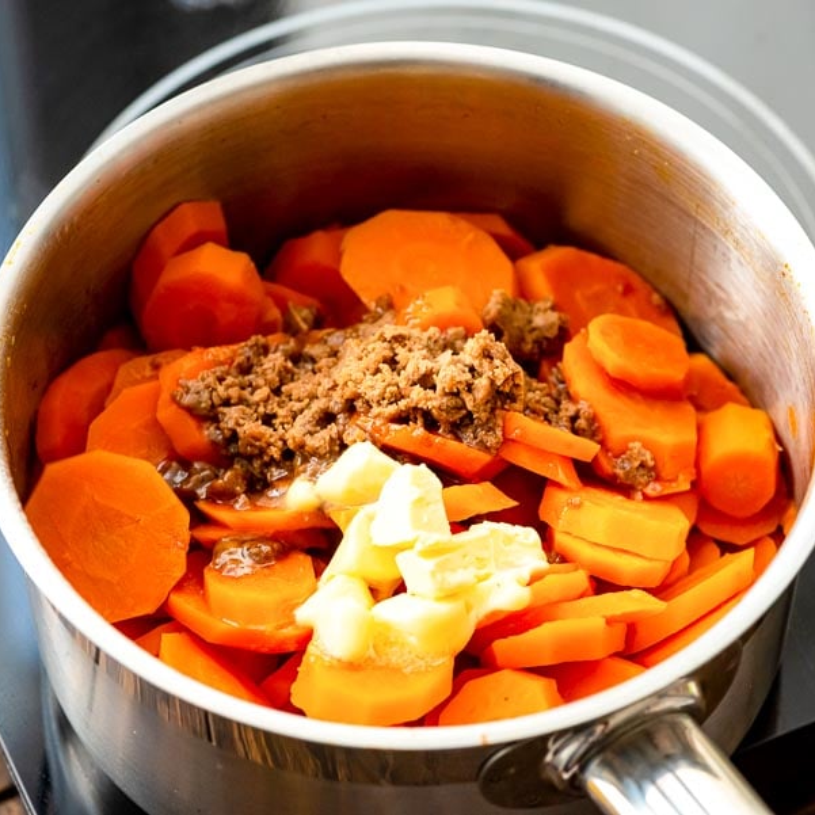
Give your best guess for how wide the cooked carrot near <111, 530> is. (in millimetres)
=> Around 34 millimeters
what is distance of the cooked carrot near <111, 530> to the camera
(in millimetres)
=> Around 441 millimeters
